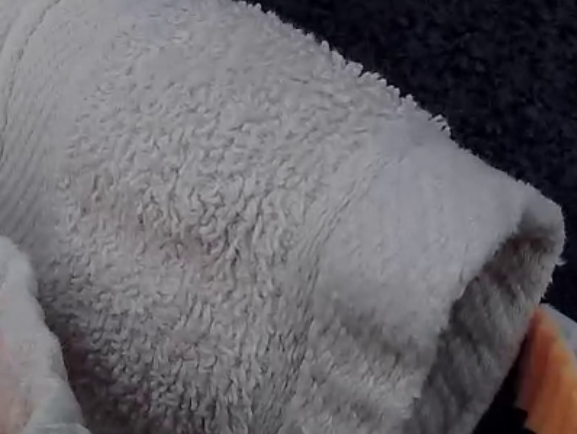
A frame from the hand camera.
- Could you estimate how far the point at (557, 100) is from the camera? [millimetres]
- 122 millimetres
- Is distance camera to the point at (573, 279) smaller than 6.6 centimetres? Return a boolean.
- false
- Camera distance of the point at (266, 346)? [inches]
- 4.4 inches
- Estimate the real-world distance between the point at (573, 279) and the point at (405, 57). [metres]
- 0.046 metres
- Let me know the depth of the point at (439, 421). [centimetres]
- 11.3 centimetres
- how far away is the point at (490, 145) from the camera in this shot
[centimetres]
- 12.4 centimetres
